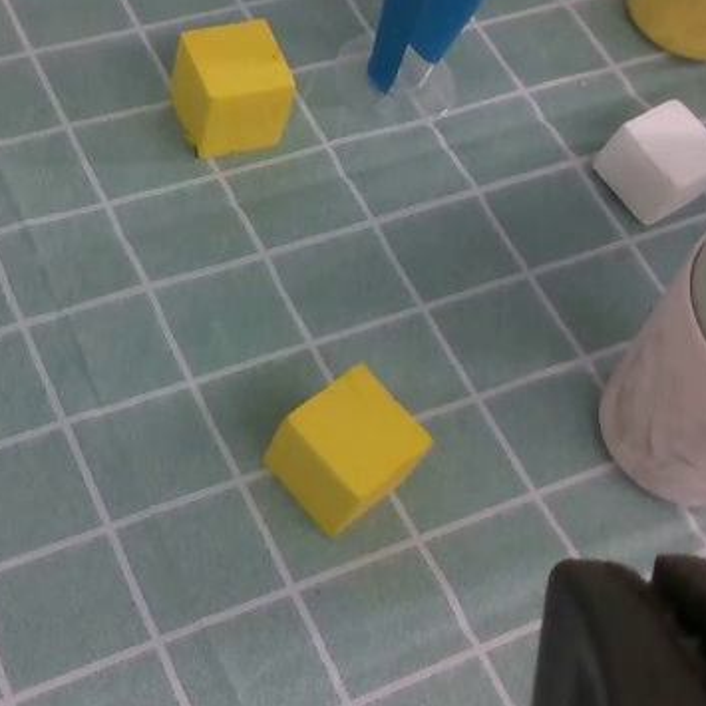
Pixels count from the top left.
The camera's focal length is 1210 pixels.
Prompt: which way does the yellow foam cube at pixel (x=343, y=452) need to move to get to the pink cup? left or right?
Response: right

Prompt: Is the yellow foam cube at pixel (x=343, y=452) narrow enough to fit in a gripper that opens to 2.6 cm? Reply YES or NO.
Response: NO

